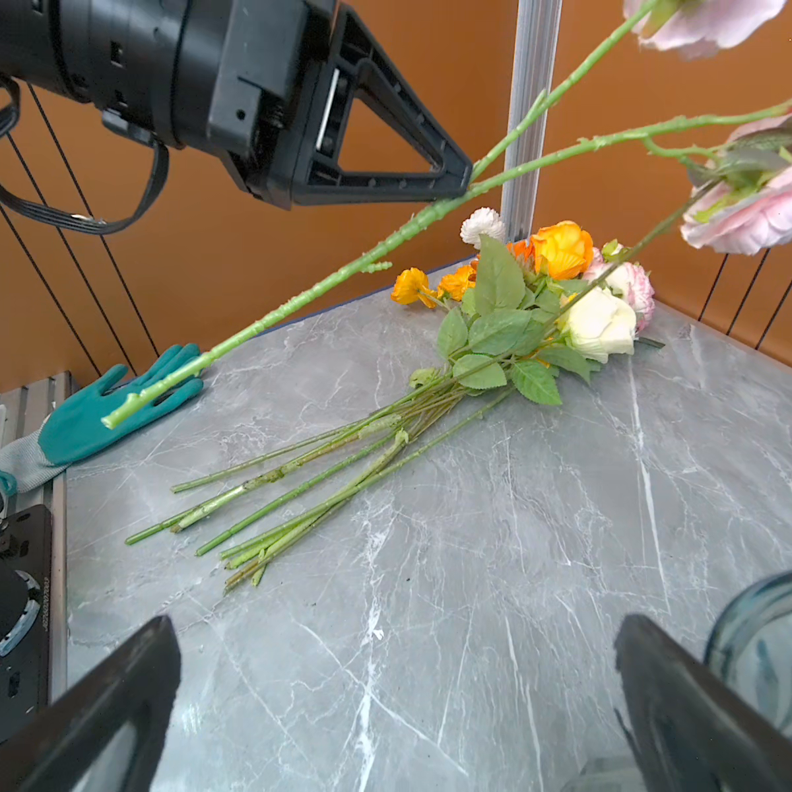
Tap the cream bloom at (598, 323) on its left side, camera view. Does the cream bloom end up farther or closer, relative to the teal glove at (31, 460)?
farther
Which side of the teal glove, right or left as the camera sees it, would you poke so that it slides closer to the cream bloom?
left
